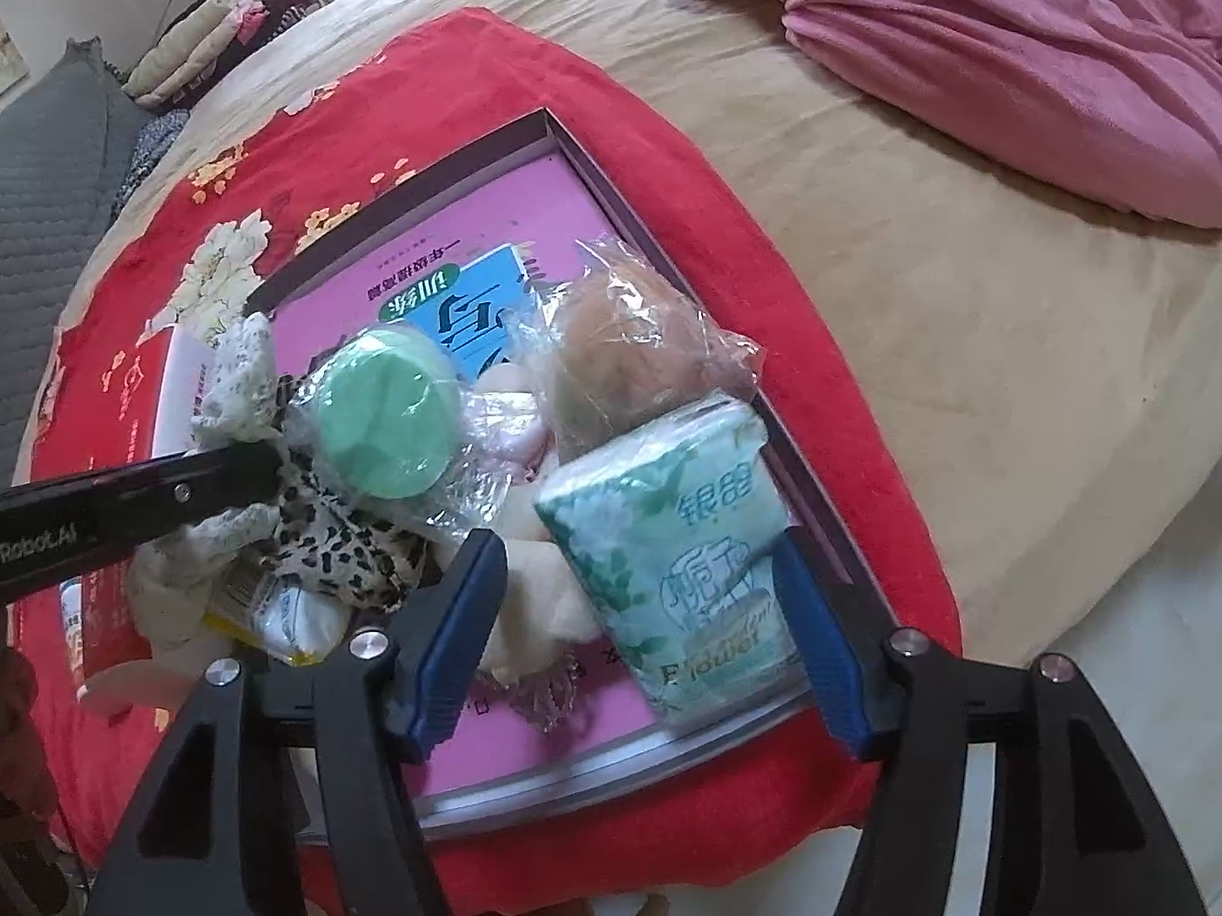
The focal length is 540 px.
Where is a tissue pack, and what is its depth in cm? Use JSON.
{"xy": [685, 539], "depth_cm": 11.0}
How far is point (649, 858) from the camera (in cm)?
12.8
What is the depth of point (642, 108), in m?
0.287
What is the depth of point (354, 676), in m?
0.063
